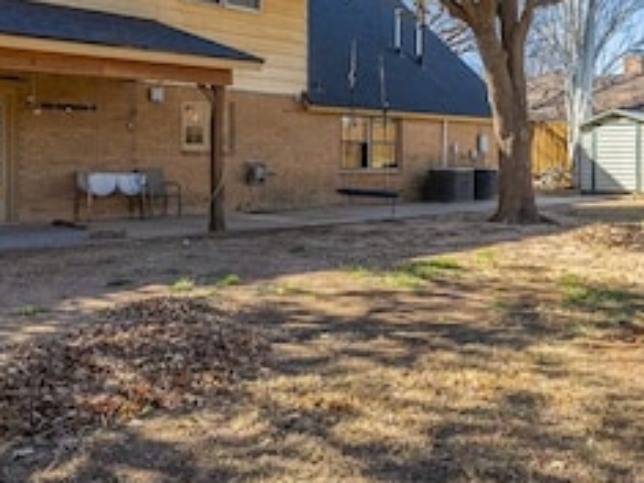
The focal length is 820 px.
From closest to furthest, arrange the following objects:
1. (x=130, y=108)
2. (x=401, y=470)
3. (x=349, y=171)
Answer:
(x=401, y=470)
(x=130, y=108)
(x=349, y=171)

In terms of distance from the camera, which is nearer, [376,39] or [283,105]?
[283,105]

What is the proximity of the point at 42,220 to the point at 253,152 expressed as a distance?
413 cm

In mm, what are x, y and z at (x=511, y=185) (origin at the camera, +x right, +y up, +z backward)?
(3190, 947, -13331)

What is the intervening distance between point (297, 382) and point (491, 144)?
59.5 feet

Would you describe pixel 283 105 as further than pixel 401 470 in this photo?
Yes

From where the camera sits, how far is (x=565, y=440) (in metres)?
3.67

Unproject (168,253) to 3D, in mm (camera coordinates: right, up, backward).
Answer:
(-1745, -114, -10233)

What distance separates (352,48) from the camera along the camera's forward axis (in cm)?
1900

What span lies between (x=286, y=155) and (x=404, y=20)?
298 inches

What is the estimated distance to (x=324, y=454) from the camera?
146 inches

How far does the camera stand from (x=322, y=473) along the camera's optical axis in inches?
138

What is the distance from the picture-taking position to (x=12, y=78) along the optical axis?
42.2 ft

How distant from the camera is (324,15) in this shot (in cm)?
1968

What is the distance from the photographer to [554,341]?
541 cm

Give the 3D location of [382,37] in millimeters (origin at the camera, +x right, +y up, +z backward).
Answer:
(1621, 5292, -20852)

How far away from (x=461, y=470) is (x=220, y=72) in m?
9.79

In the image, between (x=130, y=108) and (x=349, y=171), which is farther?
(x=349, y=171)

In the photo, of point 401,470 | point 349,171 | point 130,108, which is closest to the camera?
point 401,470

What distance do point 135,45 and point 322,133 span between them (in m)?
6.11

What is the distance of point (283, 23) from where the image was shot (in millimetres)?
16278

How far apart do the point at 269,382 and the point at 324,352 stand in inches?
25.9

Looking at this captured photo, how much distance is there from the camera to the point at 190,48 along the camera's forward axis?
40.3 feet
